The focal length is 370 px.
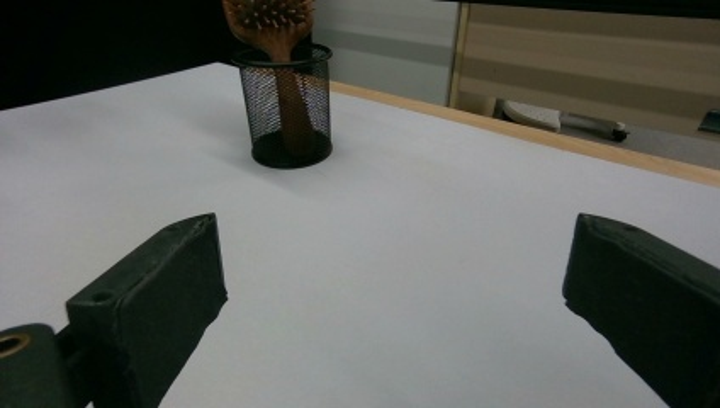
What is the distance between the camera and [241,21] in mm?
335

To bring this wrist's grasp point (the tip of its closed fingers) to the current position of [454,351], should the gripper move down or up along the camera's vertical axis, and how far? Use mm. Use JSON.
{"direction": "down", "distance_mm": 71}

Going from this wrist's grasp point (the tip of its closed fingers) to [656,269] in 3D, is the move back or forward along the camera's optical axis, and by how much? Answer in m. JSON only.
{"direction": "back", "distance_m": 0.042}

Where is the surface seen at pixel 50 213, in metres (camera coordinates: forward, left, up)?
(0.293, 0.248, -0.008)

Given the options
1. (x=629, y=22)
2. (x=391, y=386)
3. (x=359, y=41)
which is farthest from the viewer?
(x=359, y=41)

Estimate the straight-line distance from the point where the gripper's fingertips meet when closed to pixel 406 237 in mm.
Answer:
162

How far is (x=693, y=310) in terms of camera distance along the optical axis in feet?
0.210

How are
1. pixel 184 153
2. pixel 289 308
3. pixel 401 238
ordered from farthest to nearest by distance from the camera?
pixel 184 153 → pixel 401 238 → pixel 289 308

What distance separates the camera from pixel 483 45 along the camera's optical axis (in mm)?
1376

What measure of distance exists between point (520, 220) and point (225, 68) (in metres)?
0.582

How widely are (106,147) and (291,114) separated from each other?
0.220 metres

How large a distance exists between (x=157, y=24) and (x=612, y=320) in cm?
123.1

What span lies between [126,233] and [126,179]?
89 mm

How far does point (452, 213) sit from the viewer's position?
29.6 cm

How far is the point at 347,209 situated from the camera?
0.300 m

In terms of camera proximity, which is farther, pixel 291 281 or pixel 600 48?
pixel 600 48

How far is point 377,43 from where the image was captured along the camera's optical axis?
1.608 m

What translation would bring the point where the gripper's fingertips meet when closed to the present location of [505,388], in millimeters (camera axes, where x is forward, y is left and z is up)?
(63, -61, -82)

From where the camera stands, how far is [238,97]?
0.526 m

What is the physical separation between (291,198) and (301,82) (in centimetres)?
10.0

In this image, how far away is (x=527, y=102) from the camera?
4.548 feet

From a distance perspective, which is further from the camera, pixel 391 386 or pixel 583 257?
pixel 391 386

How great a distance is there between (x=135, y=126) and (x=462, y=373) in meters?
0.446

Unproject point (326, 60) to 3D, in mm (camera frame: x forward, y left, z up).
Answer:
(329, 29, 128)

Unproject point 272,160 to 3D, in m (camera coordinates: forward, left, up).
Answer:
(0.353, 0.083, 0.041)

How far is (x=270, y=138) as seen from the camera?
34.2 centimetres
